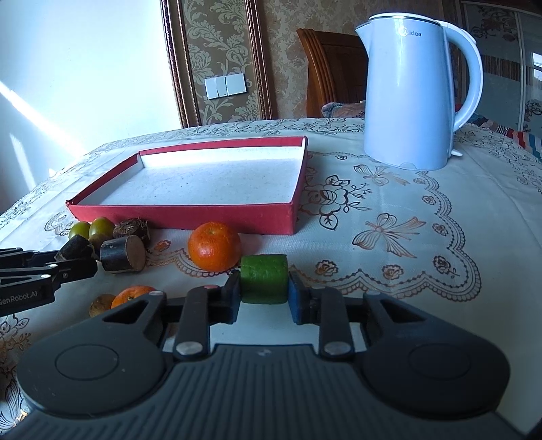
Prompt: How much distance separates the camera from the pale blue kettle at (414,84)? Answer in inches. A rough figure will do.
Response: 10

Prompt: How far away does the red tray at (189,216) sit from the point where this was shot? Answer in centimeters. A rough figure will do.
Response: 23

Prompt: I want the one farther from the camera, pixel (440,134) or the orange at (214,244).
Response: pixel (440,134)

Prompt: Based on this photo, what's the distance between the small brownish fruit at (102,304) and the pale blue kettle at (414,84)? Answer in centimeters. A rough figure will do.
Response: 42

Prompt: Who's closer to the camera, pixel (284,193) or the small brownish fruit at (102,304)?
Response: small brownish fruit at (102,304)

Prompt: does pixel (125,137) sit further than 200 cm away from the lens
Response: No.

